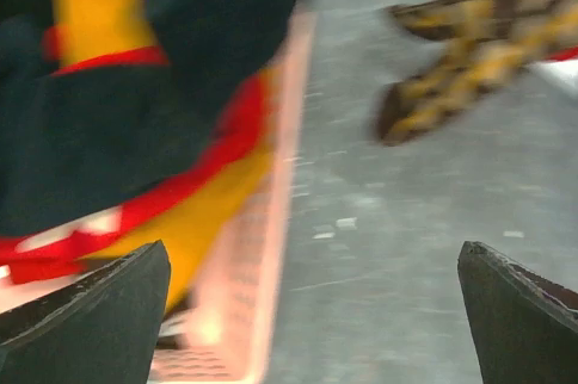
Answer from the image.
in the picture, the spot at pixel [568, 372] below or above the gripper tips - Below.
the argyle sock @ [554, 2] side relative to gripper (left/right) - Right.
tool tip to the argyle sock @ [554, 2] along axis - 19 cm.
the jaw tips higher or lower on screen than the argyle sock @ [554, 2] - Lower.
